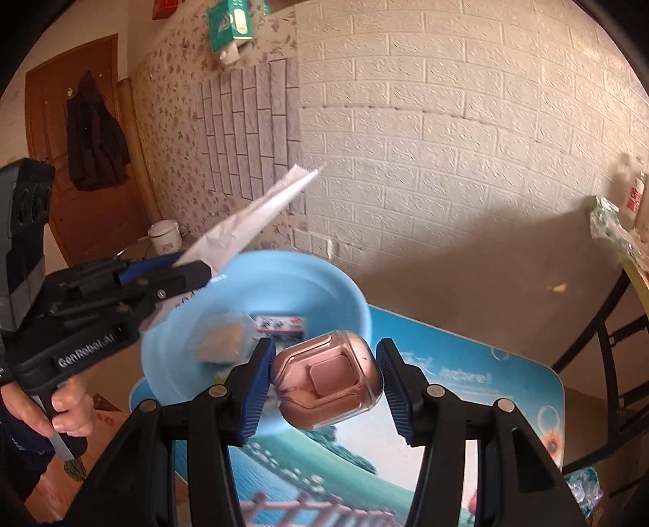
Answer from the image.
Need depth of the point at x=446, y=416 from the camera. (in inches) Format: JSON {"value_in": 2.4}
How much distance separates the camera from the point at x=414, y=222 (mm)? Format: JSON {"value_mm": 691}
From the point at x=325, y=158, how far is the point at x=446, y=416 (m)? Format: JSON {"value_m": 0.793}
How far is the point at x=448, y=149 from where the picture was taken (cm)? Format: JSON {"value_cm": 51.5}
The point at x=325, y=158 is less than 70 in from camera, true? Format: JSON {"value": true}
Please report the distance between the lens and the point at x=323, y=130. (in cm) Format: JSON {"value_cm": 67.0}
